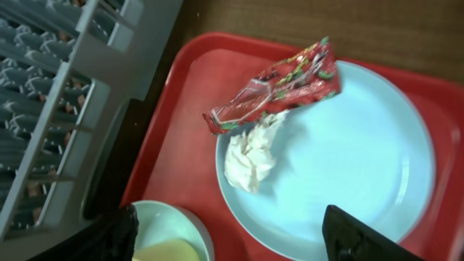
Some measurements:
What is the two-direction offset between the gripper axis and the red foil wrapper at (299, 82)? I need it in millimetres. Shift 64 mm to the right and 20 mm up.
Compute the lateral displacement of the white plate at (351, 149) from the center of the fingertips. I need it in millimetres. Something like 115 mm to the right.
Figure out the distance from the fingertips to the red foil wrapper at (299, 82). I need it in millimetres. About 163 mm straight-line.
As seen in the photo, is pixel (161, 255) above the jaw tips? No.
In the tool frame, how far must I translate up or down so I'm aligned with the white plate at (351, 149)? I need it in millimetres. The gripper's vertical error to the white plate at (351, 149), expressed in its own frame, is 38 mm down.
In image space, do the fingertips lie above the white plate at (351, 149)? No.
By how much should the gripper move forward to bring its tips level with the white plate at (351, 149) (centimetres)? Looks like 12.4 cm.
